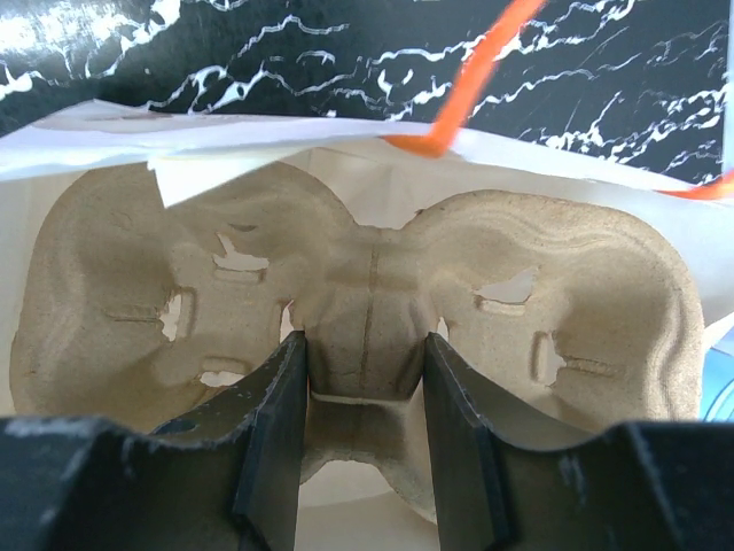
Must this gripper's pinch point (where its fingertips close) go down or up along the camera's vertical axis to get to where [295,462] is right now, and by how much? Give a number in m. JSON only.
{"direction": "down", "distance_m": 0.022}

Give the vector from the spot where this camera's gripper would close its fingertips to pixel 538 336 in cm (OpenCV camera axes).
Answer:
(6.8, 0.3, 2.8)

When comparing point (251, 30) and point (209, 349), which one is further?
point (251, 30)

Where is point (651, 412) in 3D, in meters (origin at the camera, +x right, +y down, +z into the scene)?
(0.089, 0.042, 0.141)

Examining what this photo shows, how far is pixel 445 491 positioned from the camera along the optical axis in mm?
93

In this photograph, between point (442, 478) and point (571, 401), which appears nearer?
point (442, 478)

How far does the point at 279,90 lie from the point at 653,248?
0.859 ft

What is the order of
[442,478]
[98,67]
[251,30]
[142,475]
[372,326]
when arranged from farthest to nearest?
1. [251,30]
2. [98,67]
3. [372,326]
4. [442,478]
5. [142,475]

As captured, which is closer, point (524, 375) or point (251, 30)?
point (524, 375)

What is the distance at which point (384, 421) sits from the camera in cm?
13.6

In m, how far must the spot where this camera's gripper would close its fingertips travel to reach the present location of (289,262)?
0.04

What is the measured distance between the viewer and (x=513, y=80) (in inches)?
15.03

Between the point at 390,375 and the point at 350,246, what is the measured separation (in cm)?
4.1

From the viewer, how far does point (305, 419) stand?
0.12 metres

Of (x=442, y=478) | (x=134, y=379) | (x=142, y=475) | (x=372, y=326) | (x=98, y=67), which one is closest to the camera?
(x=142, y=475)

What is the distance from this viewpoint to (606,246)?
0.471 ft

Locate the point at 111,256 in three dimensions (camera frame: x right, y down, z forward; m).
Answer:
(-0.086, -0.008, 0.147)

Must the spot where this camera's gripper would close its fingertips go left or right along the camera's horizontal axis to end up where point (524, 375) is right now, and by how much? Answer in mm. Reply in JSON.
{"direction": "right", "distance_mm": 62}

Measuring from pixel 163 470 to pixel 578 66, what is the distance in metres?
0.47

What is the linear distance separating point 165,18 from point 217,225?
203mm

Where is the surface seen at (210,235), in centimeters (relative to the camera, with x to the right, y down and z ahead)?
(-5.7, -1.6, 15.8)

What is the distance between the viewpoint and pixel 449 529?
0.09 metres

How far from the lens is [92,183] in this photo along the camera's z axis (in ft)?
0.45

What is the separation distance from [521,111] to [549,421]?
1.236 feet

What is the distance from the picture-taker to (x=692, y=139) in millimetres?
485

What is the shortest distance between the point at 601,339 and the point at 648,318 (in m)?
0.02

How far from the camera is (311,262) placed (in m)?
0.15
